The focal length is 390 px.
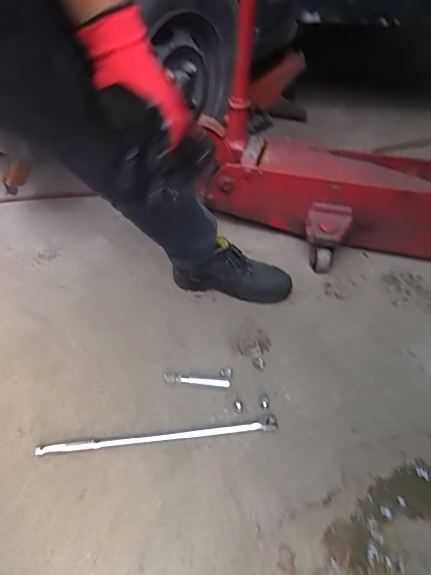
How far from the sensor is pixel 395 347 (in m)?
0.829

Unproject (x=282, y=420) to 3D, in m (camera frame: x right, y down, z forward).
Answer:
(0.125, 0.251, 0.715)

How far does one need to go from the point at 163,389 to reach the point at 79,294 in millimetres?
349

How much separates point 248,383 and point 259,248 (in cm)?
40.0

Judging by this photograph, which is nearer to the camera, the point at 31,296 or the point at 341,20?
the point at 31,296

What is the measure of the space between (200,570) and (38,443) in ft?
1.183

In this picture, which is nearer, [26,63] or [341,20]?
[26,63]

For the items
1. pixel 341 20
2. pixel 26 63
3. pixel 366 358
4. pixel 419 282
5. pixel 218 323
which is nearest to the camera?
pixel 26 63

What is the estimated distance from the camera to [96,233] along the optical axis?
3.576 ft

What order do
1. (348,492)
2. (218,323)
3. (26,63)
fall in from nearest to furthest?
(26,63) → (348,492) → (218,323)

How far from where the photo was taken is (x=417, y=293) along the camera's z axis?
96.9 centimetres

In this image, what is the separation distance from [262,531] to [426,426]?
355 mm

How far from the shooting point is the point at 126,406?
72.2 cm

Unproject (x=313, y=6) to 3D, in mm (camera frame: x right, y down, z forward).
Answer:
(258, -746, 1197)

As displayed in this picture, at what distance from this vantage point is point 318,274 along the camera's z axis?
3.236ft

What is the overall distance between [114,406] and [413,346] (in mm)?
620

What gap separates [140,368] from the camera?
79.2 cm

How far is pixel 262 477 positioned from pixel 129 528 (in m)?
0.234

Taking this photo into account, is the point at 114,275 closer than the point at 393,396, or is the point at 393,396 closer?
the point at 393,396

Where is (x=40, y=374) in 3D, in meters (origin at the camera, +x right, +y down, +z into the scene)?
(-0.362, 0.183, 0.769)

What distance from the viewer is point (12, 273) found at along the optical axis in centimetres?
100.0

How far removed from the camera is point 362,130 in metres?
1.447

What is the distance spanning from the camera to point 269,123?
58.67 inches
